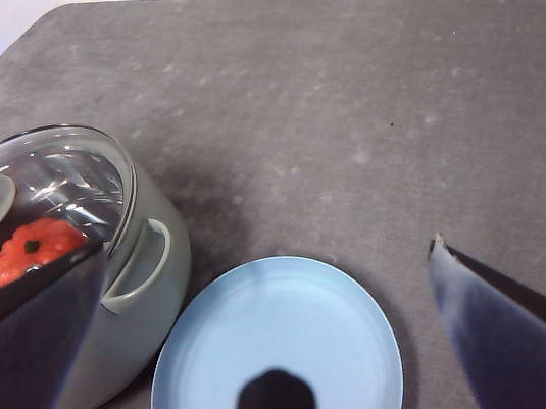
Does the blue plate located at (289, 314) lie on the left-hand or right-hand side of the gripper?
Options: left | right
right
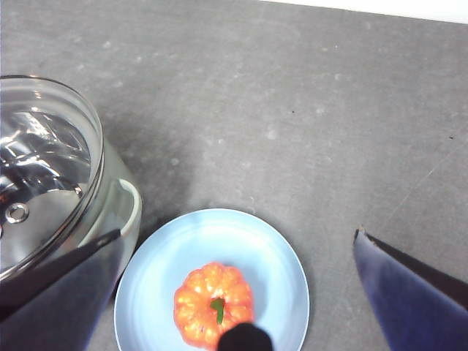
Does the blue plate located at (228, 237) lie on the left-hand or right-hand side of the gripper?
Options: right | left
left
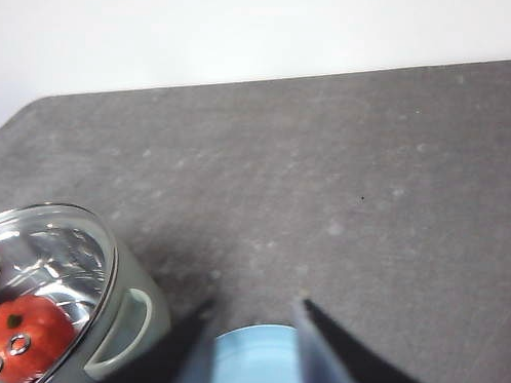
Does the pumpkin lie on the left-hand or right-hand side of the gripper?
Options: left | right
left
